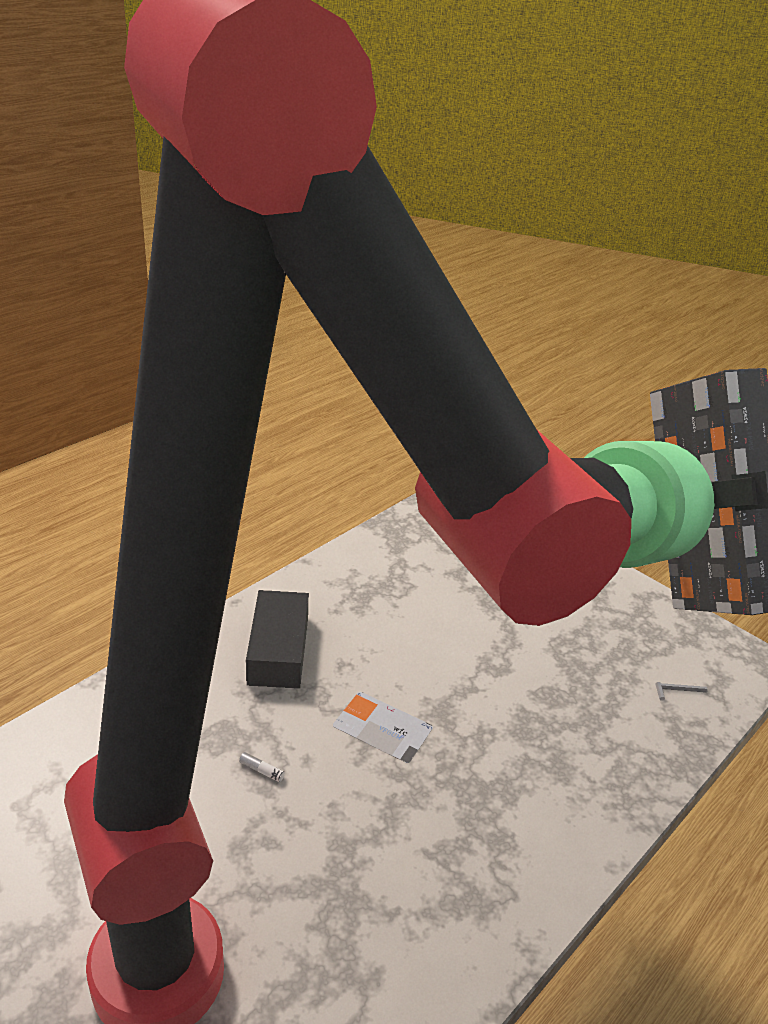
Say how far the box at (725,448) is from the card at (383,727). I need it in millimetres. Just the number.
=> 440
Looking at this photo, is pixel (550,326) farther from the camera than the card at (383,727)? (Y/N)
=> Y
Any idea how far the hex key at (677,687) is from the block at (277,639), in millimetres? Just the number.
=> 424
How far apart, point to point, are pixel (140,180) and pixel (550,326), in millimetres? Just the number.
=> 2271
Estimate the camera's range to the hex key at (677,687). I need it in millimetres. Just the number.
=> 972
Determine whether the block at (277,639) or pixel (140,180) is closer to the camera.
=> block at (277,639)
